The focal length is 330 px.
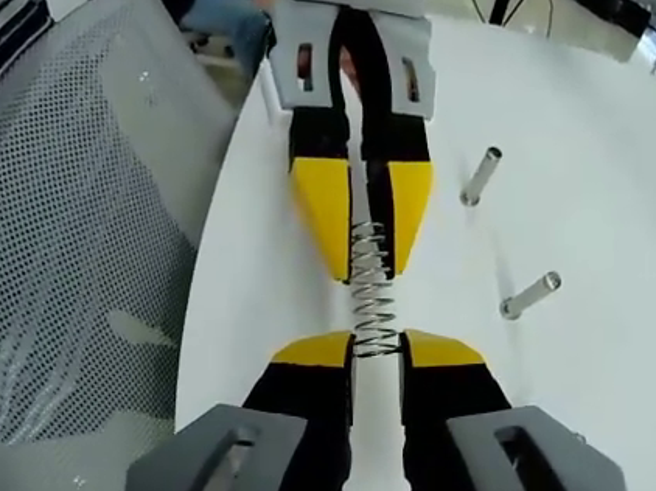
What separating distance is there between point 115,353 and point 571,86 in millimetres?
594

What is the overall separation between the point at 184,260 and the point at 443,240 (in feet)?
0.656

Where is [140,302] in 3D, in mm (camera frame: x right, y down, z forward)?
(-132, 45, 203)

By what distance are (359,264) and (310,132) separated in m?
0.055

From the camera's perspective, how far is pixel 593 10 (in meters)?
2.422

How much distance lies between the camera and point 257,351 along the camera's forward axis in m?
0.198

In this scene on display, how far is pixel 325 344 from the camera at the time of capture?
10.8 centimetres

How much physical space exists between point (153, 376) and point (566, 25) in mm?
3834

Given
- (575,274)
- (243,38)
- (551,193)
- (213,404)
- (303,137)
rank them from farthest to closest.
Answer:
(243,38) > (551,193) > (575,274) > (213,404) > (303,137)

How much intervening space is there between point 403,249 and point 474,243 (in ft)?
0.426

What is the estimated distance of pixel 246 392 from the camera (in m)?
0.186

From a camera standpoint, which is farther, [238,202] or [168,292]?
[238,202]

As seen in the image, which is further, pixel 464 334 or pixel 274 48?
pixel 464 334

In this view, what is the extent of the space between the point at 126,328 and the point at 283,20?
0.210 m

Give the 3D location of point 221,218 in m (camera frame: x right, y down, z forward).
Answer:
(-0.082, -0.019, 0.242)

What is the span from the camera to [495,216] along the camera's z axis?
0.240 m

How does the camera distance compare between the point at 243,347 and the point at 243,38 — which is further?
the point at 243,38

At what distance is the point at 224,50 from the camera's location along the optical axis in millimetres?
1366

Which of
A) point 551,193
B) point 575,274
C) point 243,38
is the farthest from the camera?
point 243,38

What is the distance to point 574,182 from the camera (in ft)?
0.835

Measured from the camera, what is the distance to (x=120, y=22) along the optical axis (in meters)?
0.160

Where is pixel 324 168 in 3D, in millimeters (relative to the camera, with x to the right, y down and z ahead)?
(-2, -29, 121)

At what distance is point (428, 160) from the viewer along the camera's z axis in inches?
5.15
